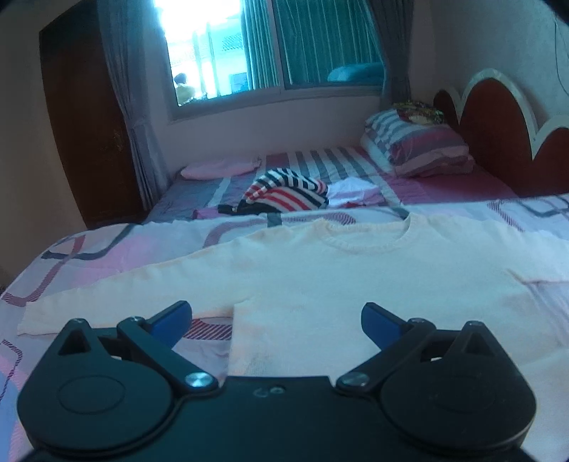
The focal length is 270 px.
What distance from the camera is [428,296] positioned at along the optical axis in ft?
0.85

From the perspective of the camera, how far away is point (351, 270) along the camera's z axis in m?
0.32

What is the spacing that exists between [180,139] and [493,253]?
6.303ft

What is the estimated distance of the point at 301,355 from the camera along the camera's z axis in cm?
22.7

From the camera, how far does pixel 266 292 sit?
0.995 feet

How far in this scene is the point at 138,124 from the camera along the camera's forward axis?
1543mm

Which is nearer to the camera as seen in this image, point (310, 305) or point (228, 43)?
point (310, 305)

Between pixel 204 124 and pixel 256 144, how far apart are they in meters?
0.40

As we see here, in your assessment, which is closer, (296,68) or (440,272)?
(440,272)

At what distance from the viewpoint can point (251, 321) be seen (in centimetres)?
26.8

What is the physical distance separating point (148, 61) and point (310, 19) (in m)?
1.23

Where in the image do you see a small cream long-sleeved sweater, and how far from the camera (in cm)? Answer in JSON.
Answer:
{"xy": [341, 280], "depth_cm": 30.5}

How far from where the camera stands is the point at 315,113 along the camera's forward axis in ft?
5.43

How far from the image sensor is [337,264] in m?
0.33

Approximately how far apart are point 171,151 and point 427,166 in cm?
168.8

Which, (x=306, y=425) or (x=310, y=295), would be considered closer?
(x=306, y=425)

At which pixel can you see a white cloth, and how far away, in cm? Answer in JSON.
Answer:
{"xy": [352, 190], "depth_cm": 104.9}

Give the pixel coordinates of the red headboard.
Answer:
(498, 131)

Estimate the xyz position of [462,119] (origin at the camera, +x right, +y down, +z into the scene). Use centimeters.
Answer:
(115.1, -76.6, 122.0)

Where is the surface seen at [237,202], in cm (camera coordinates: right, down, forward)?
(-18.9, -18.1, 120.8)
